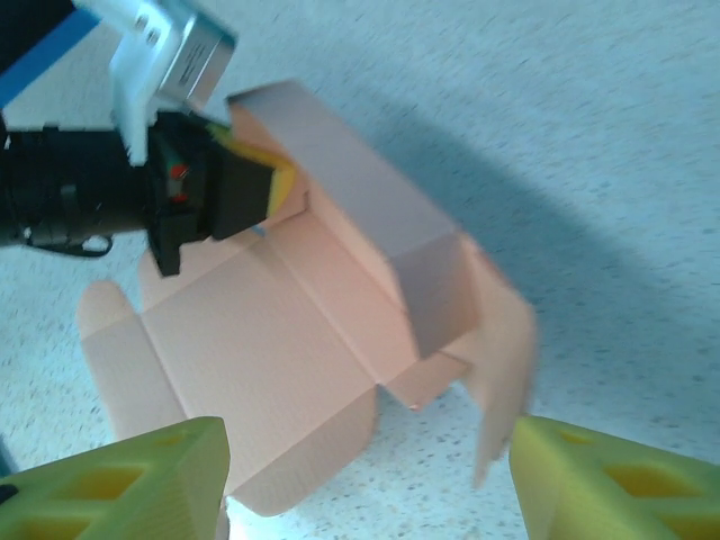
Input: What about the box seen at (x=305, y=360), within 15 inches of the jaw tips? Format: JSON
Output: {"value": true}
